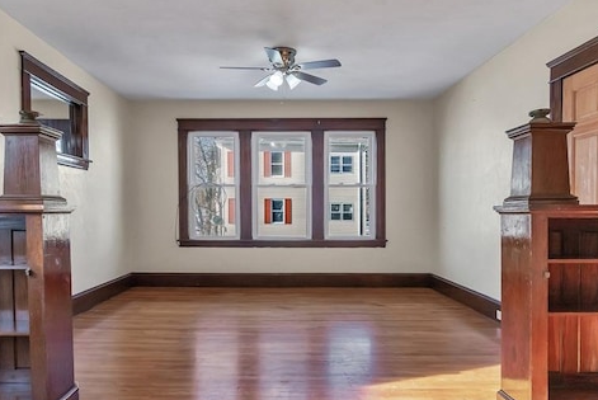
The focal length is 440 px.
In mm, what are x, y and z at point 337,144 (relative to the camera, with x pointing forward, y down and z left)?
(6315, -801, -542)

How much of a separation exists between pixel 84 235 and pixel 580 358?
444 centimetres

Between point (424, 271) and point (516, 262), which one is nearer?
point (516, 262)

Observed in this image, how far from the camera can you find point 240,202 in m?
6.16

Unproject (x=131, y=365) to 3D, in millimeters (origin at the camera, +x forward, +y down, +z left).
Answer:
(3161, 1186, 1206)

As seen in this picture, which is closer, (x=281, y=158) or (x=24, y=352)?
(x=24, y=352)

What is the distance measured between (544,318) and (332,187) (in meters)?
4.16

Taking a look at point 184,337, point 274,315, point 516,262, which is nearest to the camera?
point 516,262

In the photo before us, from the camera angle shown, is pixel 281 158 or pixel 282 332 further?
pixel 281 158

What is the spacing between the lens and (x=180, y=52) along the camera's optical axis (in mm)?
4061

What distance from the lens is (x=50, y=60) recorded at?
155 inches

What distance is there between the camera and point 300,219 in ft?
20.9

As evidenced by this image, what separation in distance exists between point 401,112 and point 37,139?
486cm

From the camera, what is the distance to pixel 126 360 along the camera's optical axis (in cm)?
326

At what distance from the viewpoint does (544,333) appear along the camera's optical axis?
217 cm

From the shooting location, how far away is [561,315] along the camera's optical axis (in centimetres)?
221

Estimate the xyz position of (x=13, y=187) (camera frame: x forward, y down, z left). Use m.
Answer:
(2.25, -0.07, 1.48)

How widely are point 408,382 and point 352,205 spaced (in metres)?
3.63

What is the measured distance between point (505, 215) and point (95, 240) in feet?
14.0

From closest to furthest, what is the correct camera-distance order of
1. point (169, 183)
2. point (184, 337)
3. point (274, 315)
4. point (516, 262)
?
1. point (516, 262)
2. point (184, 337)
3. point (274, 315)
4. point (169, 183)

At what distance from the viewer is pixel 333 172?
6.26 meters

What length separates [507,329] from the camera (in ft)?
7.90

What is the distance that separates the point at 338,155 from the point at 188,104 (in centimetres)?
222
